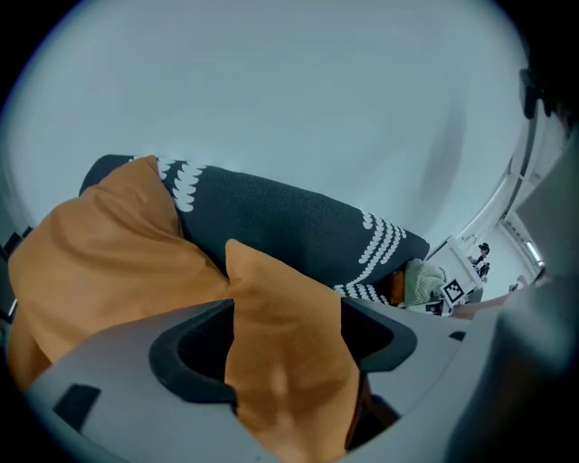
**What's the depth of the surface at <251, 235> in this frame? In m, please.**
0.291 m.

**depth check: the surface at <201, 247> beyond the surface at <379, 203>? Yes or no?**
No.

**From the camera's point of view, how much farther is the surface at <412, 246> than the surface at <369, 256>? In m, please.**
0.071 m.

**Please tell me the depth of the surface at <266, 196> as seen from the camera. In m, please.**
0.279 m.

**Is the surface at <391, 149> more than 0.1 m from where the picture was taken? Yes or no?**
Yes.

**Estimate the distance that separates the surface at <201, 247> and the surface at <412, 246>. In m, please.**
0.803 m.

